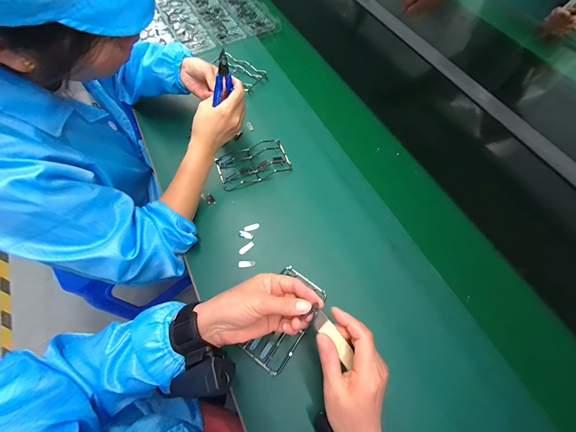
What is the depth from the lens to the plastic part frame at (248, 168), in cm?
54.3
